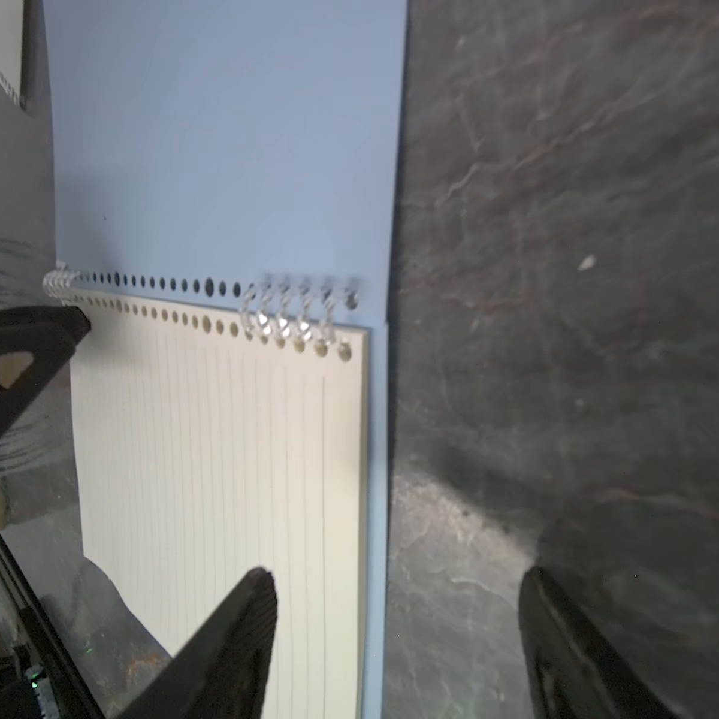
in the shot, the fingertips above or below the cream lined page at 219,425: below
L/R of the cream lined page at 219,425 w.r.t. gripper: left
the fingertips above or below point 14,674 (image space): above
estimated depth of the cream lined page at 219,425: 6.5 inches
